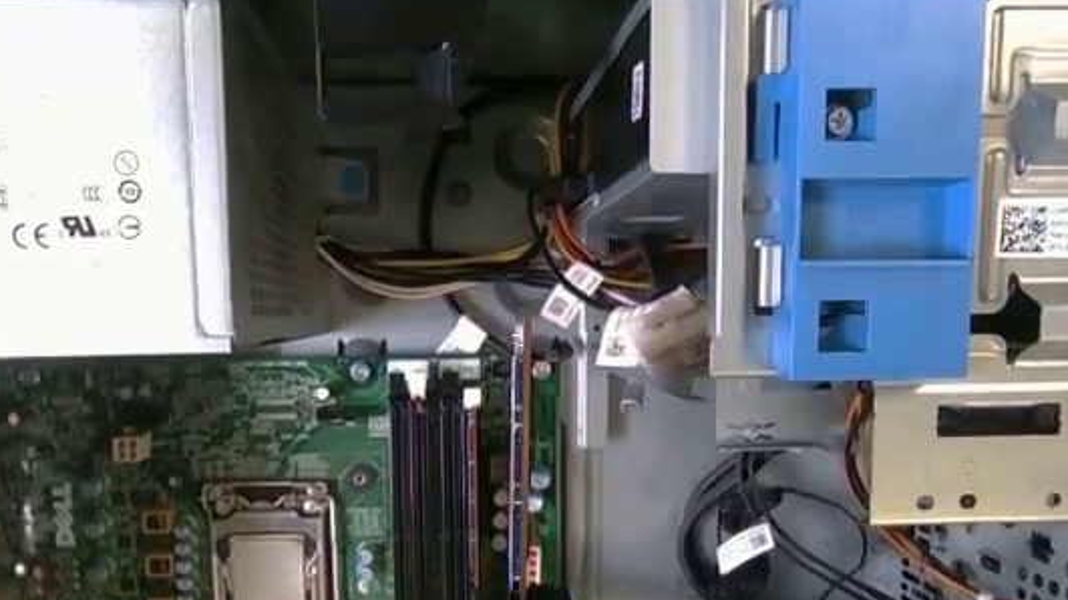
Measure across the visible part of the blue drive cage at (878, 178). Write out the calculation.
Real span ≈ 4.3 cm
Edges: (763, 176), (979, 181)
Span in pixels = √((979 − 763)² + (181 − 176)²) = 216 px
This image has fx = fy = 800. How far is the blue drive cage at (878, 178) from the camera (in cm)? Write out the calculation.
Distance = focal length × real span ÷ span in pixels = 800 × 4.3 ÷ 216 = 15.9 cm
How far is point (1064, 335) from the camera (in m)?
0.174
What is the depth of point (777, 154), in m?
0.170
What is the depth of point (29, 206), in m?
0.170
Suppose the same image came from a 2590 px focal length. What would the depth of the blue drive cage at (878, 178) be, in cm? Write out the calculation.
Distance = focal length × real span ÷ span in pixels = 2590 × 4.3 ÷ 216 = 51.6 cm
